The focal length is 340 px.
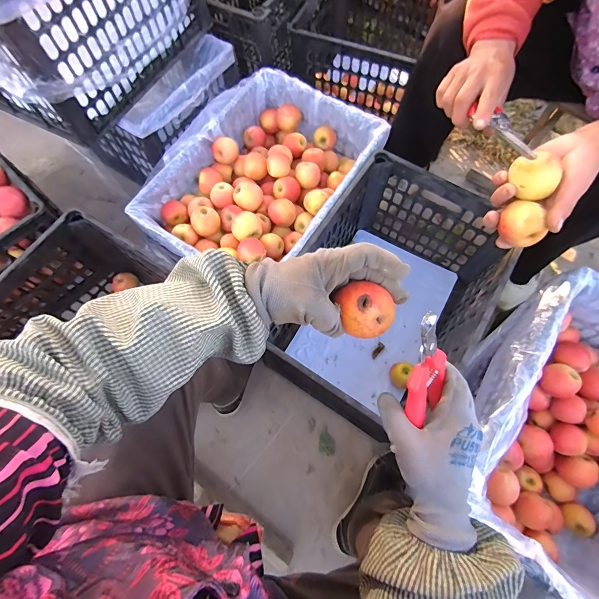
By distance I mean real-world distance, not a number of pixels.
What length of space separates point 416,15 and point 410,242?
741mm

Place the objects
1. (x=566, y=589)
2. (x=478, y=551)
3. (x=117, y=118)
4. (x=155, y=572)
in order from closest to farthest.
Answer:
(x=155, y=572), (x=478, y=551), (x=566, y=589), (x=117, y=118)

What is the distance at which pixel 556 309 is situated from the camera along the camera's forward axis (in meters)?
0.587

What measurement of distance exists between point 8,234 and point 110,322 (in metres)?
0.571

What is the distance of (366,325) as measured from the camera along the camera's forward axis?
303mm

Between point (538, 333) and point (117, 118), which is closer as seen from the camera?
point (538, 333)

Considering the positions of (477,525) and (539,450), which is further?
(539,450)

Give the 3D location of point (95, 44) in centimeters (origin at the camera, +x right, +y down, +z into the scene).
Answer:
(-38.9, -48.7, 64.2)

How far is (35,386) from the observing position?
0.771ft

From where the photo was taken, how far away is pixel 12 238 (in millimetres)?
666

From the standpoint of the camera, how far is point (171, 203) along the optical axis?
2.408 ft

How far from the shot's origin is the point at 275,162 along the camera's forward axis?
0.731 meters

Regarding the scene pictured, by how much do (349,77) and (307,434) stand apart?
3.105 feet

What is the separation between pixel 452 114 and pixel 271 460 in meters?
0.726

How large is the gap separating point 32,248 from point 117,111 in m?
0.358

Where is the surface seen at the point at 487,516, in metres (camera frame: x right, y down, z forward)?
(0.273, 0.315, 0.490)

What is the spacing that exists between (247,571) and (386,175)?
0.723 m

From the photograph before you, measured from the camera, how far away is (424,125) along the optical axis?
0.757m

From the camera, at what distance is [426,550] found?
0.272 metres

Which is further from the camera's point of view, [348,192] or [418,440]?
[348,192]

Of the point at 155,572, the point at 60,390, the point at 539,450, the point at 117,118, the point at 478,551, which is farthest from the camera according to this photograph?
the point at 117,118

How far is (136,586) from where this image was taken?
19.4 centimetres

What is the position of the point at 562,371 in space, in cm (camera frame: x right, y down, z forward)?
(50.6, 13.8, 64.7)
